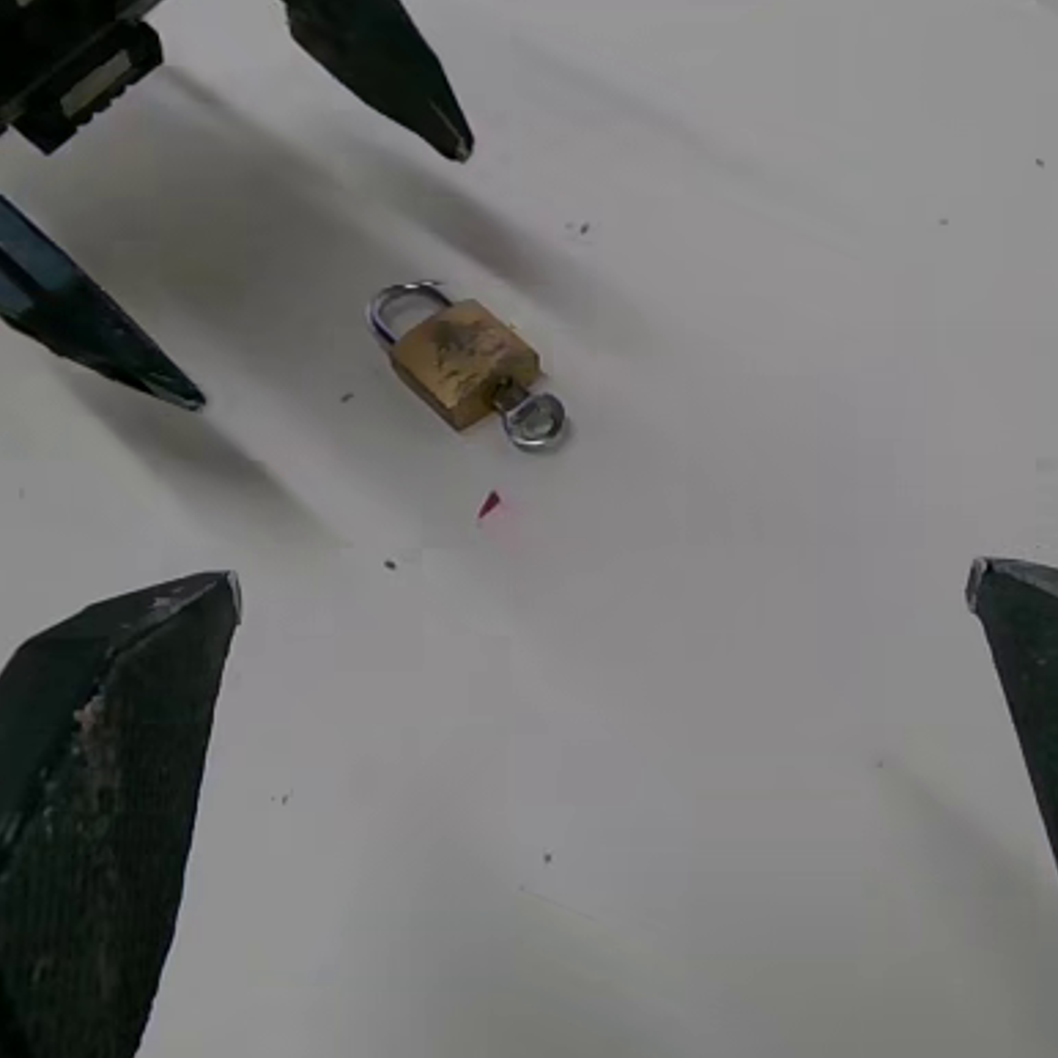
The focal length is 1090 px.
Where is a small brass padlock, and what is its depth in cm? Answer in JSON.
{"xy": [464, 360], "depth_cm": 22.9}
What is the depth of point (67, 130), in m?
0.215
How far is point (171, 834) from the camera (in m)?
0.085
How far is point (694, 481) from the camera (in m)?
0.218
